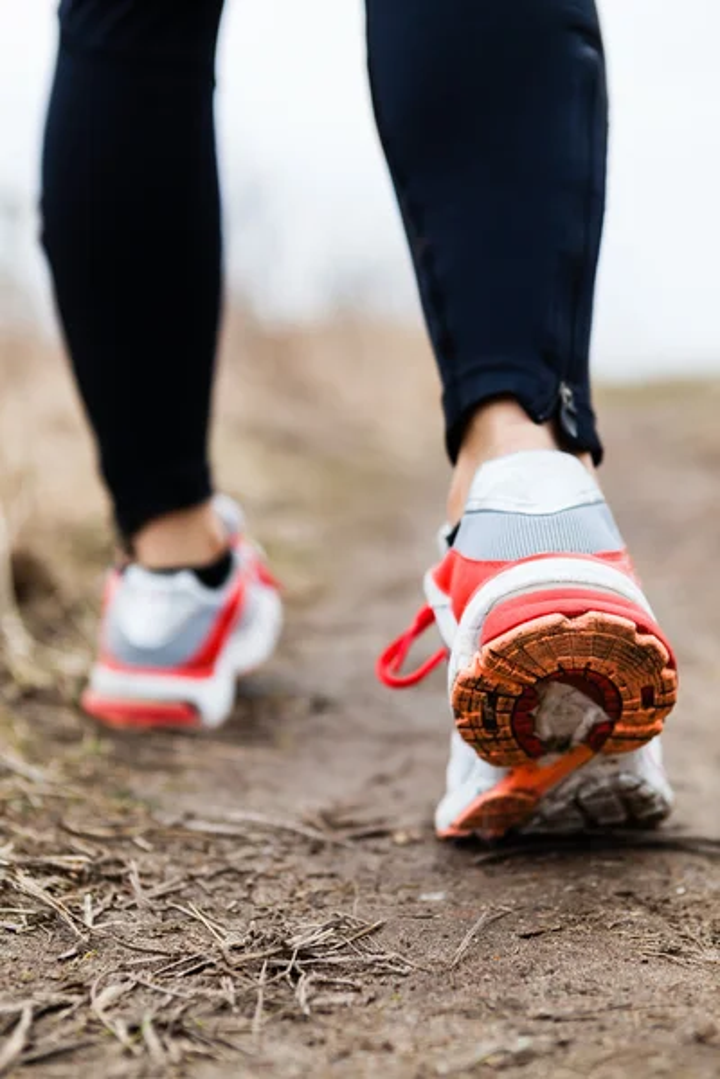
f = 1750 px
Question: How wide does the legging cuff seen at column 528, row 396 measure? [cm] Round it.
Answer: approximately 7 cm

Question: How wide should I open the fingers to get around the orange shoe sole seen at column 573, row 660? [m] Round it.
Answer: approximately 0.09 m

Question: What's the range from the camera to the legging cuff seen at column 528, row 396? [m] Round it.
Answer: approximately 0.75 m

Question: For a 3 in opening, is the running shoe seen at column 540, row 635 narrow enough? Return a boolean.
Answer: false

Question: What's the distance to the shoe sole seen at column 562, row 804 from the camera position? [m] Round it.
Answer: approximately 0.79 m

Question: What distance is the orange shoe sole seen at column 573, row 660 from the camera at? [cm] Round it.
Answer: approximately 69 cm

